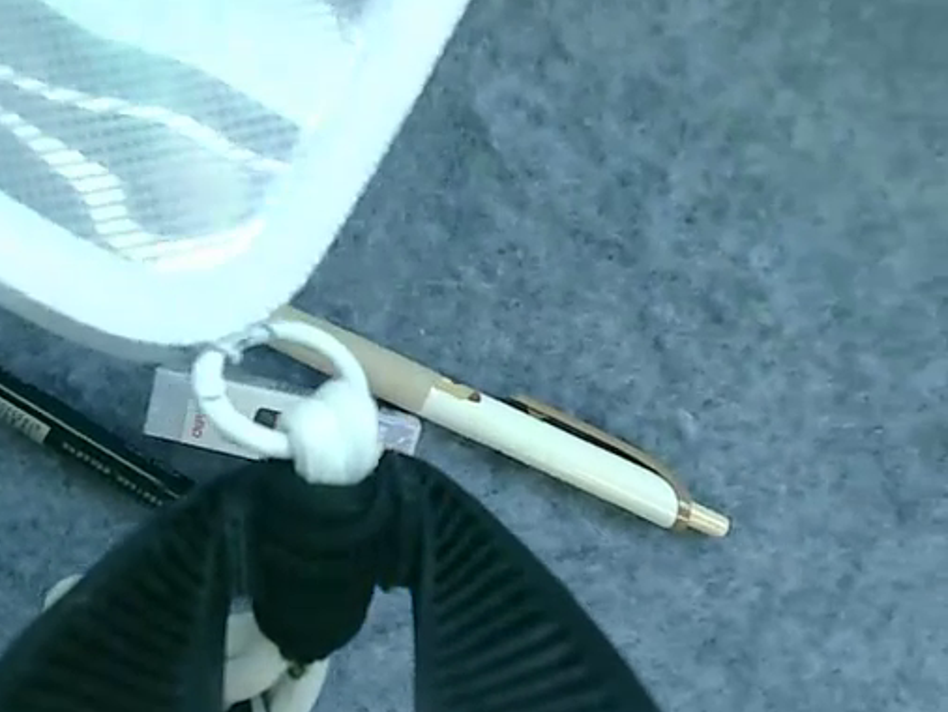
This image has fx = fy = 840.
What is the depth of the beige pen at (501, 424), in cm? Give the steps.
Physical size ~ 1.2 cm
Edge pixels: (491, 447), (512, 400)
Size in pixels = sqrt((512 - 491)**2 + (447 - 400)**2) = 51 px
Depth = focal length * physical size / size in pixels = 840 * 1.2 / 51 = 19.8 cm
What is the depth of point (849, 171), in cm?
18.9
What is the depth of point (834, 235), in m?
0.191
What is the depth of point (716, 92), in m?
0.187
